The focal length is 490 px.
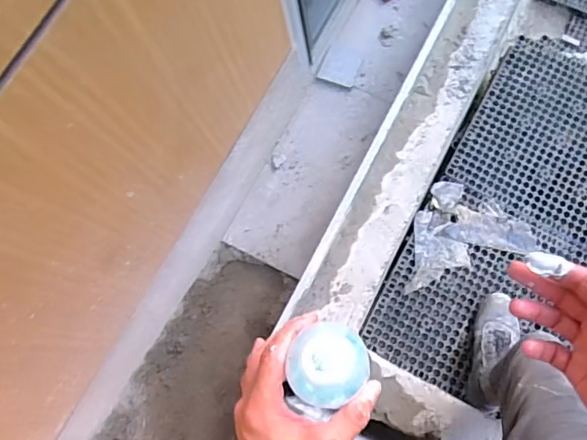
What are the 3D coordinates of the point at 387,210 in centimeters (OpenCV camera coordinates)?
(21.5, -2.2, 108.0)

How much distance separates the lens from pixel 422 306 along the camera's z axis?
49.64 inches

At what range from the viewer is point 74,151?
30.84 inches

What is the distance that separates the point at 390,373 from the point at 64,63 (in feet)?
2.52

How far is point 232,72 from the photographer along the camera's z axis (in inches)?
43.10

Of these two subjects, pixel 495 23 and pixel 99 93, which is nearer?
pixel 99 93

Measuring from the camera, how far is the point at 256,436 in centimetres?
37.0

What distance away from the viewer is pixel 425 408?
3.083 ft

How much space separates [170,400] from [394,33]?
51.02 inches

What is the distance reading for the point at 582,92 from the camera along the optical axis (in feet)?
4.58

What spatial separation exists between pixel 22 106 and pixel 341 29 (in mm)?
1158

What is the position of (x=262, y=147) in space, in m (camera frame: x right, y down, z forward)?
(-0.084, -0.208, 1.450)

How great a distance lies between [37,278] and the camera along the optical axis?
2.746ft

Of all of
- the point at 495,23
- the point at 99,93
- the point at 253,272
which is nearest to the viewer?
the point at 99,93

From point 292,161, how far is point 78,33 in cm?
86.5

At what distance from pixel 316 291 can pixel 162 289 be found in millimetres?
450

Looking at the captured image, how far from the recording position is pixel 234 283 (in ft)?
4.75

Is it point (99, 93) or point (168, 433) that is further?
point (168, 433)

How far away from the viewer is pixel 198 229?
139.6 cm

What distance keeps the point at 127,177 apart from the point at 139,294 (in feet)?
1.19

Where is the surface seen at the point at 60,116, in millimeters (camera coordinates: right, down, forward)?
(-315, -140, 731)

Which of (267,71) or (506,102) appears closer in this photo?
(267,71)

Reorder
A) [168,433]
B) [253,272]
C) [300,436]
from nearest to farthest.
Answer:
[300,436] → [168,433] → [253,272]
